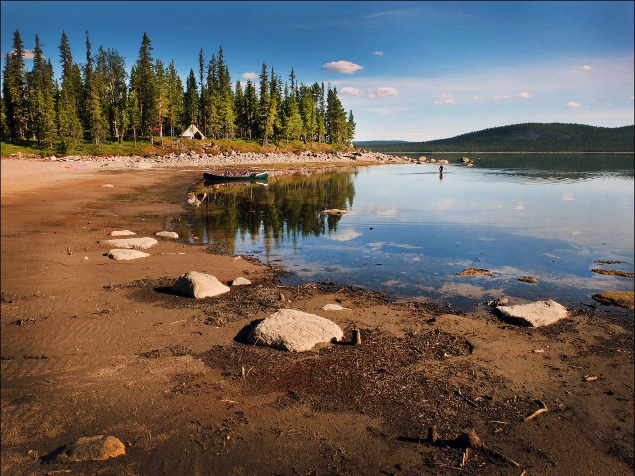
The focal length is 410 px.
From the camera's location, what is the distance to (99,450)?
5.87 metres

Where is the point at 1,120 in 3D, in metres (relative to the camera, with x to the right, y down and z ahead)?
(-56.71, -21.11, 74.44)

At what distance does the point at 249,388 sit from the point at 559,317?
8.84 meters

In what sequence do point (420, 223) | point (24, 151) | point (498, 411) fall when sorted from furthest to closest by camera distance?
point (24, 151) → point (420, 223) → point (498, 411)

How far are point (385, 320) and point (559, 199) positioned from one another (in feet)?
129

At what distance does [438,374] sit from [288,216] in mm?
22953

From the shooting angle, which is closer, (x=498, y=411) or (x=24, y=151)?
(x=498, y=411)

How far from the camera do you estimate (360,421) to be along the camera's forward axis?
22.6ft

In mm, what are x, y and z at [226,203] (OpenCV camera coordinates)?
(-7979, -2995, 36188)

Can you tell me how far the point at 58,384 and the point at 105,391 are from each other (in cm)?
97

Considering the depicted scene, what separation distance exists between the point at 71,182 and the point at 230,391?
41980mm

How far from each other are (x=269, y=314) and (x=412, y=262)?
8985 mm

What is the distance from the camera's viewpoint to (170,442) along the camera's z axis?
6270 mm

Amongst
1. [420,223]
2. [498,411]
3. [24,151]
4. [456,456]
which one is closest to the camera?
[456,456]

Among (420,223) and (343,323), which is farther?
(420,223)

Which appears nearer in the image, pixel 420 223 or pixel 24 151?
pixel 420 223

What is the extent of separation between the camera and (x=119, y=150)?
76.9m

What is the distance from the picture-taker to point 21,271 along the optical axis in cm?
1350

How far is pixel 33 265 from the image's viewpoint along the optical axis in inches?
561

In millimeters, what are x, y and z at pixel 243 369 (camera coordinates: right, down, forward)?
(-1459, 2577, 8117)

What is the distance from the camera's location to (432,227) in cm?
2697

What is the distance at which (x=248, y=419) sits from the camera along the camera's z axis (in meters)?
6.82

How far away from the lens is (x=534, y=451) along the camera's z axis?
6.38 m
